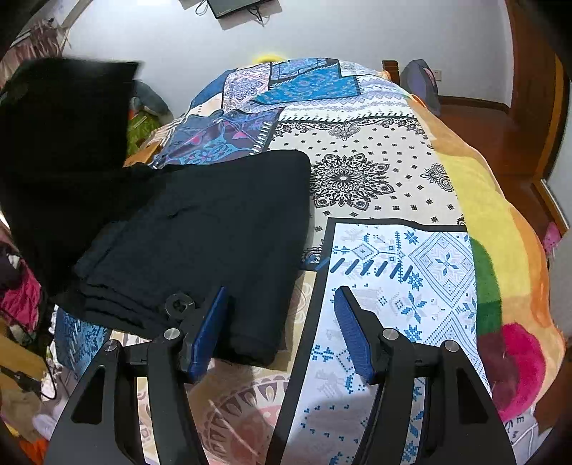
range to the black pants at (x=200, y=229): 7 in
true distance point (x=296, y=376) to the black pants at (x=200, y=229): 5 in
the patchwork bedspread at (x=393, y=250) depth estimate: 6 in
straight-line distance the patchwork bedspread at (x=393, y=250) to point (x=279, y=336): 4 in
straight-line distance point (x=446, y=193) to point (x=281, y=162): 7 in
